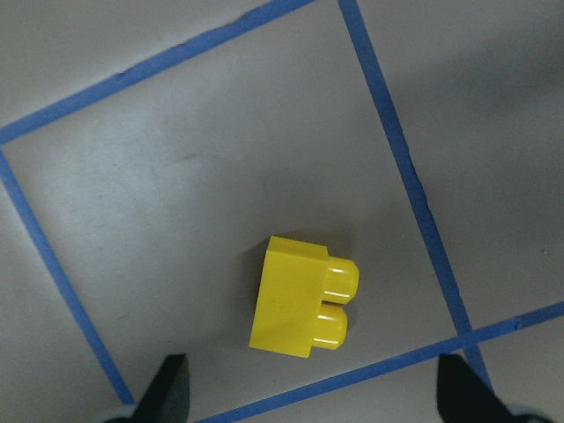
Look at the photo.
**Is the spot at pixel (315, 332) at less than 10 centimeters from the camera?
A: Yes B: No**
B

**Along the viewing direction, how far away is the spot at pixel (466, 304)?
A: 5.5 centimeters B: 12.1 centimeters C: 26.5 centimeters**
C

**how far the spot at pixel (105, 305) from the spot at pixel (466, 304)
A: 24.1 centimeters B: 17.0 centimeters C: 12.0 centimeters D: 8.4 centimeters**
A

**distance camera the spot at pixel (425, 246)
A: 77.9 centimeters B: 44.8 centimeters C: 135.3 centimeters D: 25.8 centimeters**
D

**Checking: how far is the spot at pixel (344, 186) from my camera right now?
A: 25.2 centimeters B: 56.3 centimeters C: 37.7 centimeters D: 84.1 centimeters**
A

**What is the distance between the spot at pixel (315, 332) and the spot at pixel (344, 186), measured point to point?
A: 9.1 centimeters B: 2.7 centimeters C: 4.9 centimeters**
A

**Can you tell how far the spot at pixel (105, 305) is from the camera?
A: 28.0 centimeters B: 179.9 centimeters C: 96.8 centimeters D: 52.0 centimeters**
A

